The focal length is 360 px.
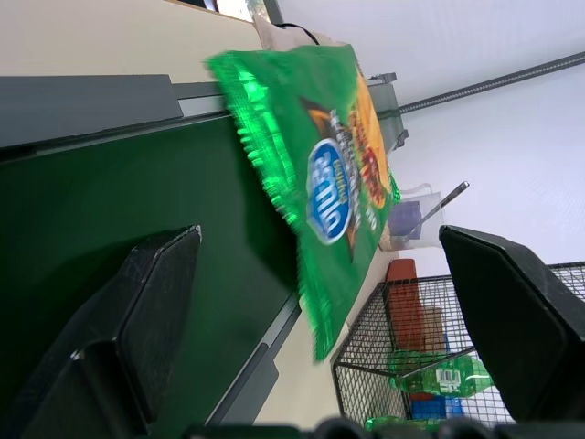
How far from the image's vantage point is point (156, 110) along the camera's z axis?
9.9 cm

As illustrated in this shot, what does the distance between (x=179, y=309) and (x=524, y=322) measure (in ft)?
0.24

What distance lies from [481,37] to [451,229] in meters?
0.88

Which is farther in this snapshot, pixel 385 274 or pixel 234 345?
pixel 385 274

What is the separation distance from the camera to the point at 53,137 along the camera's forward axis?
0.247 ft

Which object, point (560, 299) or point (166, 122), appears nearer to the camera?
point (560, 299)

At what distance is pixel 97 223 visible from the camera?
8.5 centimetres

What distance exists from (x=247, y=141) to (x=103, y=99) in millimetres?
50

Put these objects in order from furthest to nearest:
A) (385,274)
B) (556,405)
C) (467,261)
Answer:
(385,274) → (467,261) → (556,405)

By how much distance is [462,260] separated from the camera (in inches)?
3.71

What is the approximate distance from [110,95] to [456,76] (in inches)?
36.52

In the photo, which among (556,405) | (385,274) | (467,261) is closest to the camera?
(556,405)

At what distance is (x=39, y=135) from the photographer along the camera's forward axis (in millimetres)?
73

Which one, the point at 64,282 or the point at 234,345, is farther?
the point at 234,345

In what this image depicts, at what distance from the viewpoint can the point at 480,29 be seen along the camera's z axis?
2.552ft

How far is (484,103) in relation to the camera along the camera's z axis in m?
0.83

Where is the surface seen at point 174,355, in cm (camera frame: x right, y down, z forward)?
(-2.7, 3.1, 8.1)

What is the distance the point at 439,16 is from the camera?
2.623ft

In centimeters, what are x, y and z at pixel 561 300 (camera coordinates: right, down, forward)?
(4.9, 1.5, 6.4)

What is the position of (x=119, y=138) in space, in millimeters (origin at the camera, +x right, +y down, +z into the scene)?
(-44, -21, 91)

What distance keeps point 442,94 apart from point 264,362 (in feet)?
2.94

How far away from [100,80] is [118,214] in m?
0.03

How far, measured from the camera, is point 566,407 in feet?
0.20
